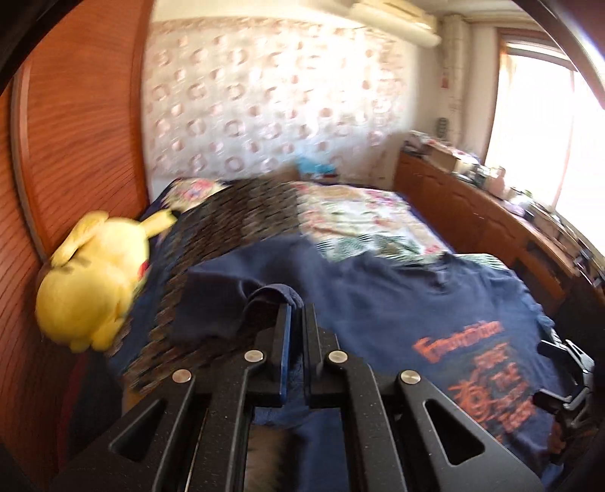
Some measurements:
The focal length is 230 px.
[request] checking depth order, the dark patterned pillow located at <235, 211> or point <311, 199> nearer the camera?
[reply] The dark patterned pillow located at <235, 211>.
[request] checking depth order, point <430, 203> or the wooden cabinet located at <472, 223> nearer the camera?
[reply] The wooden cabinet located at <472, 223>.
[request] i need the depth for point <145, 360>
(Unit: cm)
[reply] 14.3 cm.
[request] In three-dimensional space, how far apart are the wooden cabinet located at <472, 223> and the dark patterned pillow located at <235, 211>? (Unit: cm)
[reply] 166.5 cm.
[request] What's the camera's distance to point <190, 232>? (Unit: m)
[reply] 0.280 m.
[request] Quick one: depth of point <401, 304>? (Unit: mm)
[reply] 294 mm.
